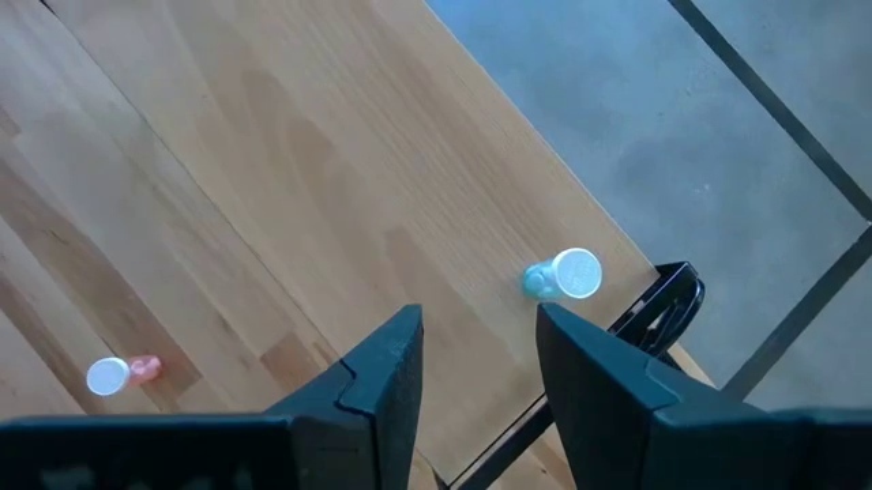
To grasp the white cap @ 106,379, what opening width is needed? Answer: approximately 3.4 cm
